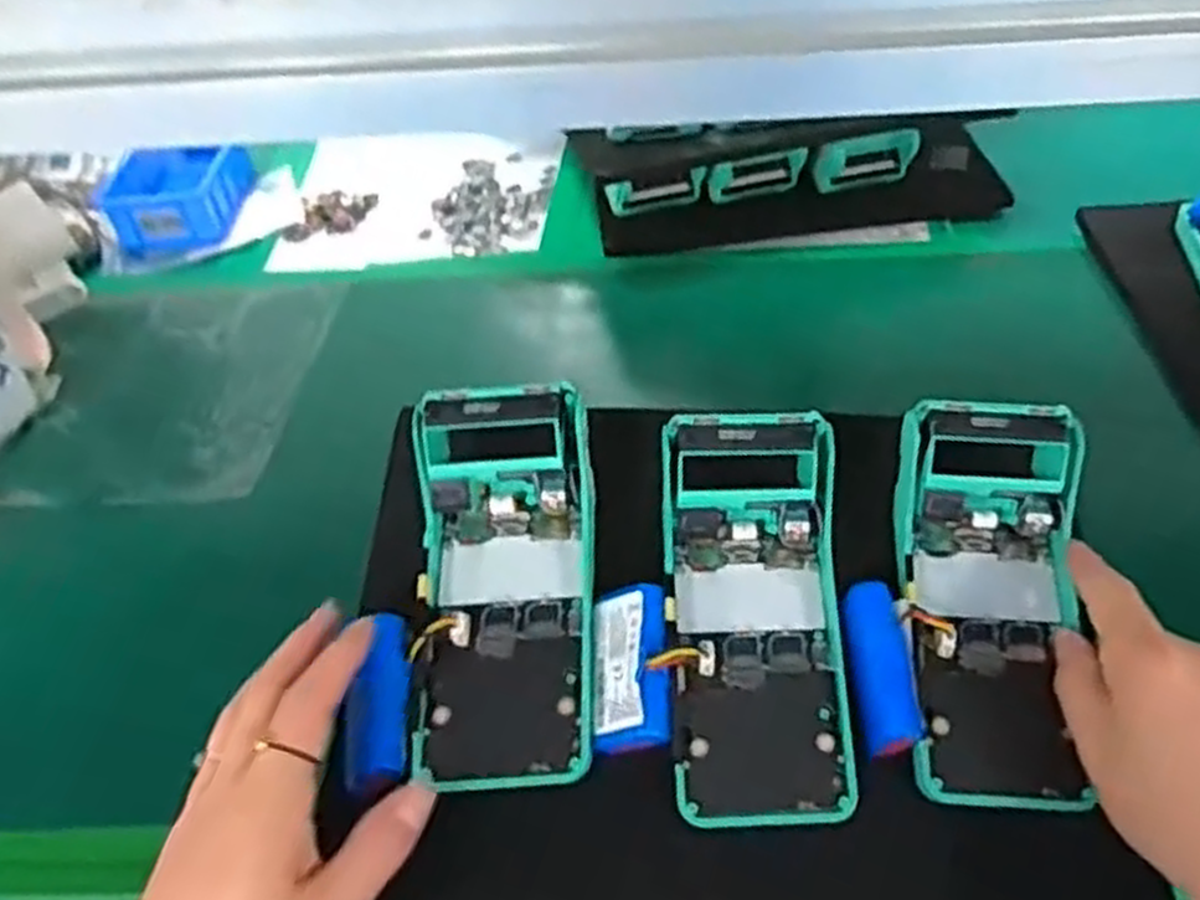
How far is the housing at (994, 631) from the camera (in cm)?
43.6
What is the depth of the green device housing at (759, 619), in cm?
41.1
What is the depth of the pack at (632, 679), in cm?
41.2
